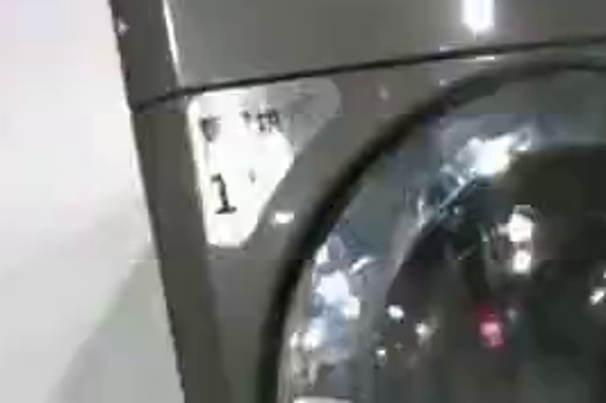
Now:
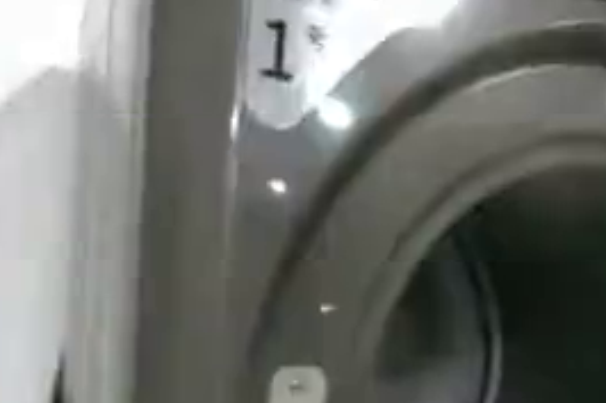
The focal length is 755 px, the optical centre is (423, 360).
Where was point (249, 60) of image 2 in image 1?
[206, 208]
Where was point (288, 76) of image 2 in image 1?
[233, 208]
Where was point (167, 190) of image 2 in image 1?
[179, 308]
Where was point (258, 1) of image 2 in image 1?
[202, 167]
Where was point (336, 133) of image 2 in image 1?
[280, 233]
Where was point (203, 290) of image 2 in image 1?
[216, 367]
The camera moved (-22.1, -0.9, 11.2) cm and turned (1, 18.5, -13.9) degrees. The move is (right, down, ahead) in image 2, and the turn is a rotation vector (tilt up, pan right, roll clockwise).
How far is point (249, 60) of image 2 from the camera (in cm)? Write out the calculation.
Match in image 1: (206, 208)
Lens distortion: small
Without the rotation = (206, 208) rotated by (-1, -18.5, 13.9) degrees = (-40, 112)
Parallax in x = -40 − 249 = -289 px
Pixels from centre = -40 − 423 = -463 px
Depth = (focal length × move right − pixels from centre × move ahead) / parallax = (755 × (-22.1) − (-463) × 11.2) / (-289) = (-16685.5 − (-5185.6)) / (-289) = -11499.9 / (-289) = 39.8 cm
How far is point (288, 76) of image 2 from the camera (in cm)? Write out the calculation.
Match in image 1: (233, 208)
Lens distortion: small
Without the rotation = (233, 208) rotated by (-1, -18.5, 13.9) degrees = (-6, 122)
Parallax in x = -6 − 288 = -294 px
Pixels from centre = -6 − 423 = -429 px
Depth = (focal length × move right − pixels from centre × move ahead) / parallax = (755 × (-22.1) − (-429) × 11.2) / (-294) = (-16685.5 − (-4804.8)) / (-294) = -11880.7 / (-294) = 40.4 cm
